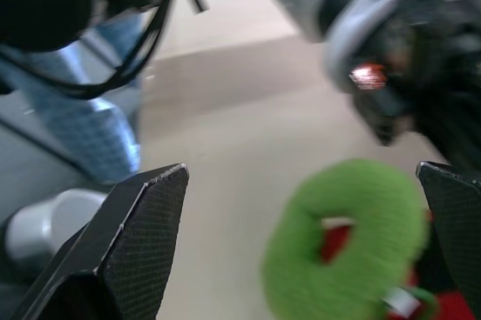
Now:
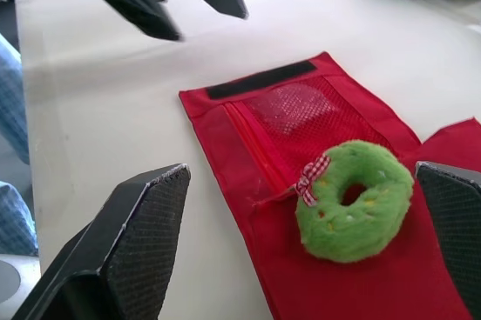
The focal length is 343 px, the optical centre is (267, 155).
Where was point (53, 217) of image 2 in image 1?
hidden
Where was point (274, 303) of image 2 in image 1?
out of view
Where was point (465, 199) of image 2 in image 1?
on the gripper
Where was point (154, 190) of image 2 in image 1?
on the gripper
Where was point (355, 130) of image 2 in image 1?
out of view
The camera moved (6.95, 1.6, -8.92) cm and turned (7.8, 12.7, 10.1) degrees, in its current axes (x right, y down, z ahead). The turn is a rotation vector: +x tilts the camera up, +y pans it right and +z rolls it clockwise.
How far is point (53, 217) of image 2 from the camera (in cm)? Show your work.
Same point in image 1: hidden, so can't triangulate
Depth by eye: about 25.1 cm
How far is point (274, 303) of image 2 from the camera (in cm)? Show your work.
Same point in image 1: out of view, so can't triangulate
Depth by eye: about 20.1 cm
